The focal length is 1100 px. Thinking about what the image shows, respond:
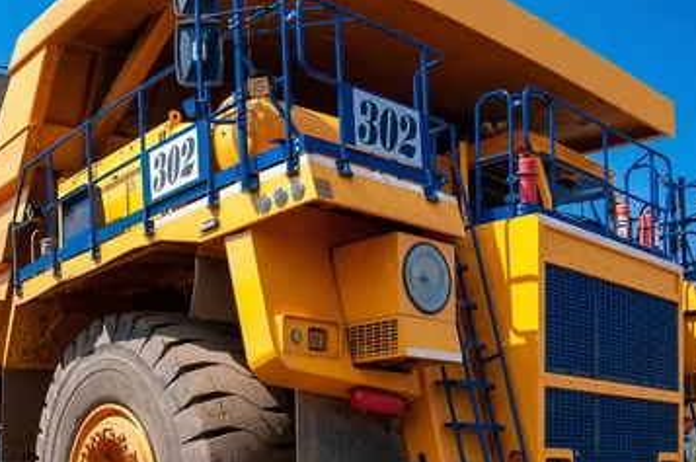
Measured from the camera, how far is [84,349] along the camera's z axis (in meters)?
5.75

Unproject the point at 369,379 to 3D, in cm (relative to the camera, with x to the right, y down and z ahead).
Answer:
(10, 66, 487)

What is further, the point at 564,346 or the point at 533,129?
the point at 533,129

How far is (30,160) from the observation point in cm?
676

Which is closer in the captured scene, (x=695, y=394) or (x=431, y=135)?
(x=431, y=135)

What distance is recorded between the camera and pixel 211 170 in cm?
495

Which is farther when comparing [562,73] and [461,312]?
[562,73]

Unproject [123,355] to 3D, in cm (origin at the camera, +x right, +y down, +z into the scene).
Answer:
(-109, 61, 532)

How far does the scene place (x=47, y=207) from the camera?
21.4 feet

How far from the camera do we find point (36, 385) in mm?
6975

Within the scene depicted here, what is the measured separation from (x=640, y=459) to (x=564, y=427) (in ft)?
2.85

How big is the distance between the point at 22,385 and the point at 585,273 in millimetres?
3591

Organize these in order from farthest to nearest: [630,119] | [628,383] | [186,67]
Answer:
[630,119]
[628,383]
[186,67]

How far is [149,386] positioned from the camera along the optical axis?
5.07 m

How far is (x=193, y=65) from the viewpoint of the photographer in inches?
188

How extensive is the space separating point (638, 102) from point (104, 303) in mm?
3685

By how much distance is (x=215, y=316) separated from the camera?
523 cm

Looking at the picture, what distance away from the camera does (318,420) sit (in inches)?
191

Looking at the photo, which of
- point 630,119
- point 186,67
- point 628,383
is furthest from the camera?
point 630,119

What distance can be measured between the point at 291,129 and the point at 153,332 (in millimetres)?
1299

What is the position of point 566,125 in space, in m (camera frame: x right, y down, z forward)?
(1.48, -0.71, 7.52)

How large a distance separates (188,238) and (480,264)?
1473 mm

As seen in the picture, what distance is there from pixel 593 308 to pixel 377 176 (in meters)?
1.68
